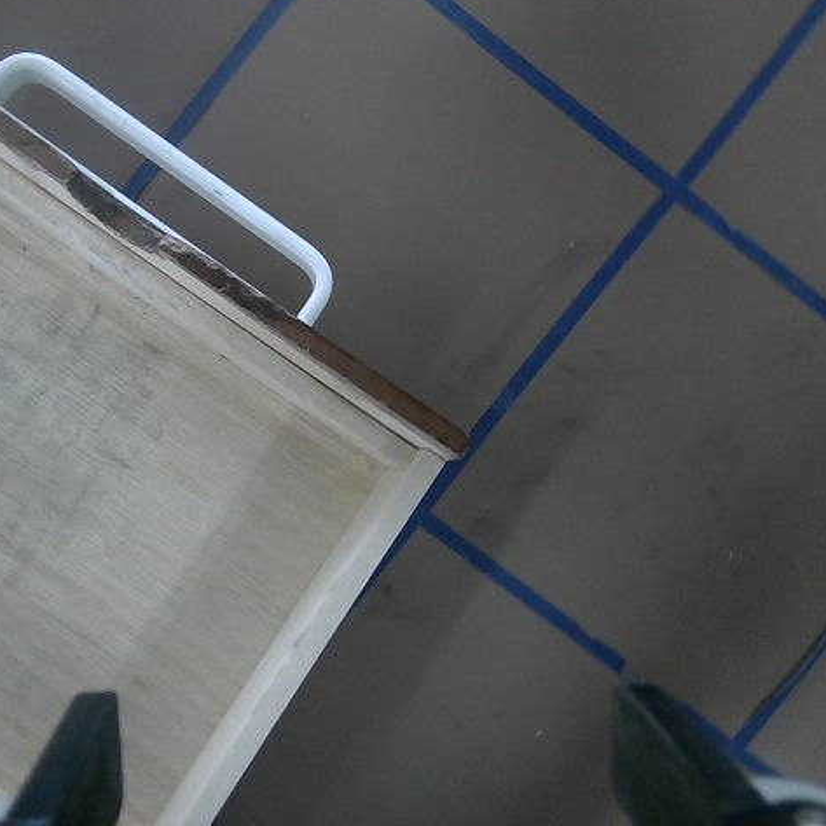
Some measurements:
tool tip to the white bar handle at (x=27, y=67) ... 281 mm
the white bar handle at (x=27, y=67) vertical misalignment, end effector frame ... up by 177 mm
